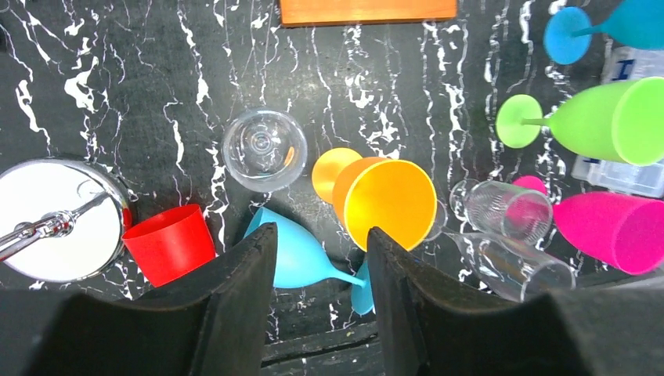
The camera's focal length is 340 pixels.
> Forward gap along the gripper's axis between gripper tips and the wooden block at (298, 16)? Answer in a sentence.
The fingertips would draw level with the wooden block at (298, 16) after a forward move of 12.0 inches.
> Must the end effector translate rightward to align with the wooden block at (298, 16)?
No.
